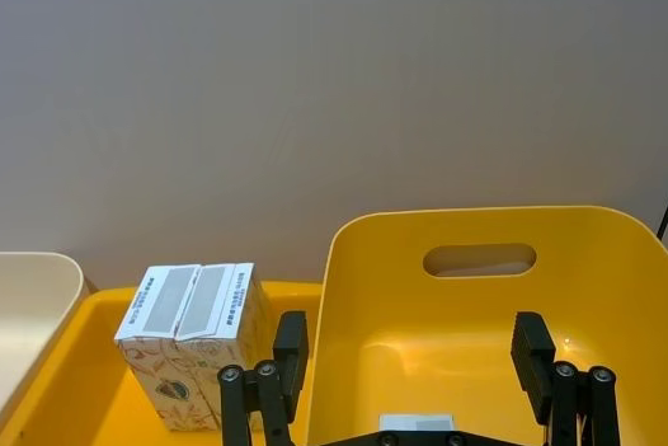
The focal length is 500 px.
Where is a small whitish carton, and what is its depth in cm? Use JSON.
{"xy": [145, 336], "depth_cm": 27.6}
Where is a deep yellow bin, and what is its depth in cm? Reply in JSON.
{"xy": [410, 341], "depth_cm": 38.9}
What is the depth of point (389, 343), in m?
0.389
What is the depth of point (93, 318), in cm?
34.0
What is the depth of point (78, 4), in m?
0.265
